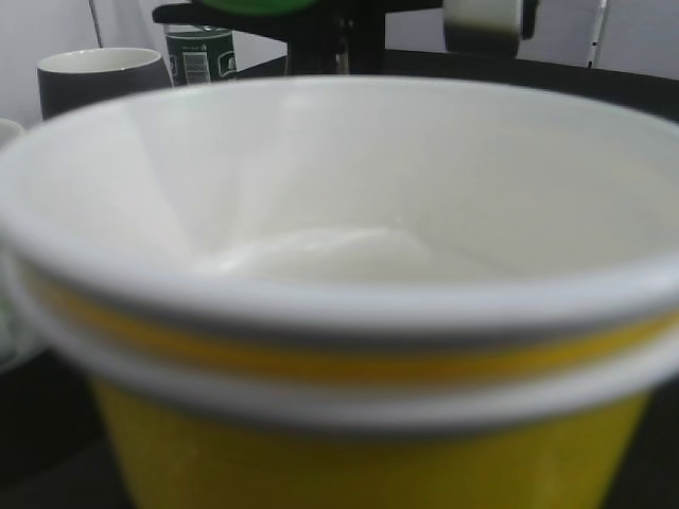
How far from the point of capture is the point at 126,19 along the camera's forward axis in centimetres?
47.1

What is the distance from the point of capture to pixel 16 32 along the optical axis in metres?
0.39
